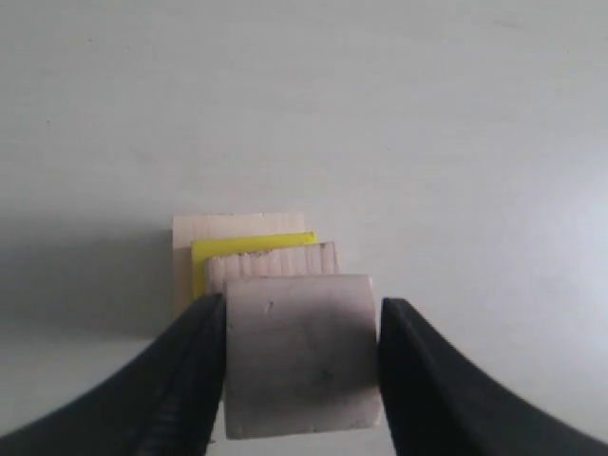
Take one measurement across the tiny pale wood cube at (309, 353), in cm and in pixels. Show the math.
Real size ≈ 3.6 cm
Edge pixels: (227, 359), (375, 350)
Size in the image = sqrt((375 - 227)^2 + (359 - 350)^2) = 148 px
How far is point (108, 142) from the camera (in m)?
0.349
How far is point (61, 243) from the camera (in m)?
0.331
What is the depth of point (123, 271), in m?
0.338
